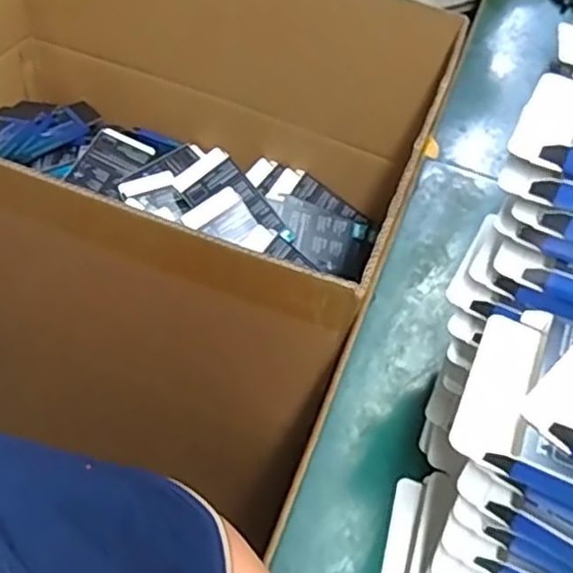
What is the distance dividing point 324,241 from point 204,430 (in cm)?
39.1

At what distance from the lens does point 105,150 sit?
106.4cm

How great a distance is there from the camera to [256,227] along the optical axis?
38.71 inches

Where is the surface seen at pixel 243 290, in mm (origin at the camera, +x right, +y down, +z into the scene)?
(-39, 2, 595)

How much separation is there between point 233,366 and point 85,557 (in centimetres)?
49.4

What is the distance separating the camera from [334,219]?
1056 millimetres

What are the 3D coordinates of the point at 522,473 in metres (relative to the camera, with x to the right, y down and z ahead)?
(0.108, 0.086, 0.333)

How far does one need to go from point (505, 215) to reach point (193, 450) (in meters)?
0.483

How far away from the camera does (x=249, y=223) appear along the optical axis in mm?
986

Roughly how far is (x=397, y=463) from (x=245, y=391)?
0.783ft

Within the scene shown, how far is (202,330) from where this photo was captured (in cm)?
66.1

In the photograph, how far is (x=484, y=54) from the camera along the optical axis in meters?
0.951

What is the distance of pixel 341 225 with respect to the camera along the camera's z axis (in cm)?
105.5

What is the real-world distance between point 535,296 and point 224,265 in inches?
10.33

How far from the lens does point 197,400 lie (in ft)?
2.389

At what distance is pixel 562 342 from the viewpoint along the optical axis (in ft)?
1.212

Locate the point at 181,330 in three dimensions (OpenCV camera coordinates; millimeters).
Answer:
(-107, 42, 673)
